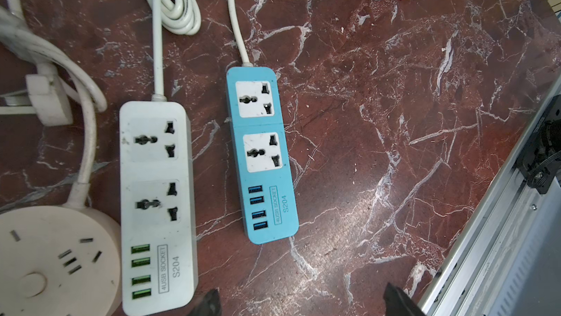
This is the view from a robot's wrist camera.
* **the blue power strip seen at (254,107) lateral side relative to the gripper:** Left
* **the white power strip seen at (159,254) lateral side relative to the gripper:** Left
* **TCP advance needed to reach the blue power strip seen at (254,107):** 16.6 centimeters
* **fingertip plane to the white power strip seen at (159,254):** 7.4 centimeters
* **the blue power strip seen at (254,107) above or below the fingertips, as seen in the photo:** Above
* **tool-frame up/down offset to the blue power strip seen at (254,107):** 3.2 centimeters up
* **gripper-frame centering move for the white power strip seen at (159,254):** 11.5 centimeters left; 5.5 centimeters down
